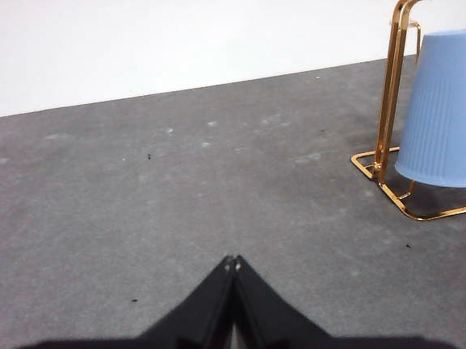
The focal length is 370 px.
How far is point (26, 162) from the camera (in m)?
0.502
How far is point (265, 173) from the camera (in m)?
0.414
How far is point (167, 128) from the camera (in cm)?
55.3
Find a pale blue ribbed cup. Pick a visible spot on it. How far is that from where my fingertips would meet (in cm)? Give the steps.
Where the fingertips would meet: at (232, 267), depth ≈ 13.3 cm
Pale blue ribbed cup: at (442, 141), depth ≈ 27.2 cm
Forward = object depth - fingertip depth = 27.2 - 13.3 = 13.9 cm
Right of the fingertips ≈ 15.5 cm
Down from the fingertips ≈ -6.6 cm
Distance = √(forward² + right² + down²) = √(13.9² + 15.5² + (-6.6)²) = 21.8 cm
